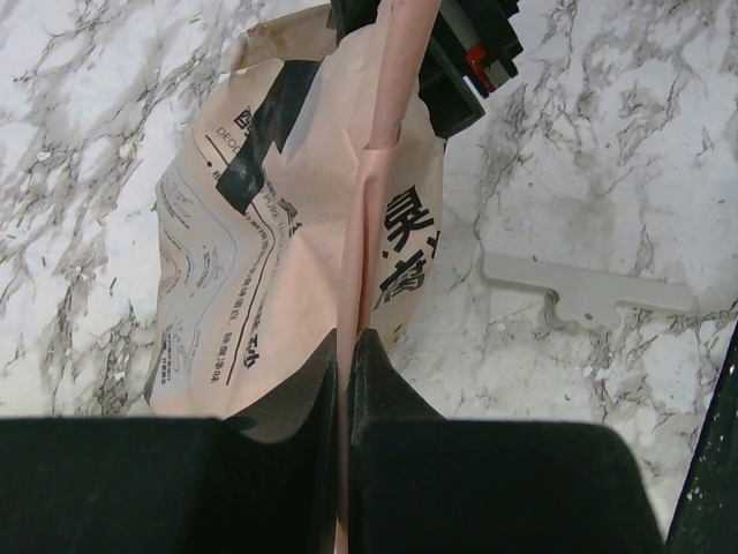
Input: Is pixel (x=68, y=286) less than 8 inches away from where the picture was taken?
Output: No
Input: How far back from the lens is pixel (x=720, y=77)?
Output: Approx. 14.1 inches
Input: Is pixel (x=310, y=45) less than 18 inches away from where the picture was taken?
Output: Yes
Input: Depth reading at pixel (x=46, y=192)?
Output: Approx. 14.8 inches
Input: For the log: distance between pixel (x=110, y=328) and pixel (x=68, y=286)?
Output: Approx. 2.0 inches
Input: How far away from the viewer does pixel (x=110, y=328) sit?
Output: Approx. 13.8 inches
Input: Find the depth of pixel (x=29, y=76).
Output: Approx. 15.8 inches
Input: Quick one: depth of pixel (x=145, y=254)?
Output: Approx. 14.2 inches
